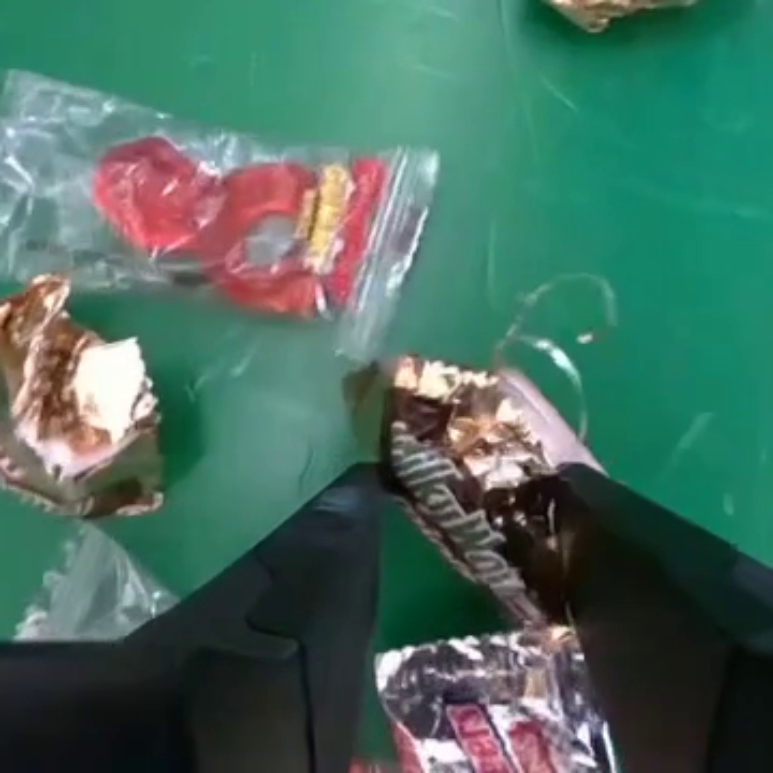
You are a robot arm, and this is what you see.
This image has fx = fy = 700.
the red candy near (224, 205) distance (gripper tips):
6.5 centimeters
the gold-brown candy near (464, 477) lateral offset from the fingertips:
0.4 centimeters to the left
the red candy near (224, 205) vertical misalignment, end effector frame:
4.3 centimeters up
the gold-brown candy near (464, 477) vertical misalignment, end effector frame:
0.8 centimeters up
